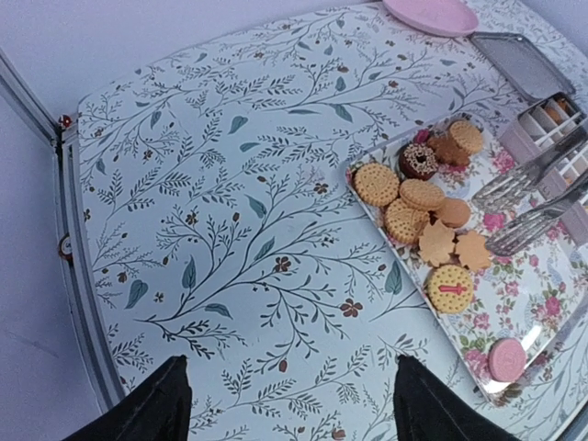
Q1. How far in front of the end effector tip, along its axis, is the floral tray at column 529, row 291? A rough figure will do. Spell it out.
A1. Fourteen centimetres.

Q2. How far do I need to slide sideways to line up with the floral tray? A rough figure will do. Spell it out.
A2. Right: twenty-five centimetres.

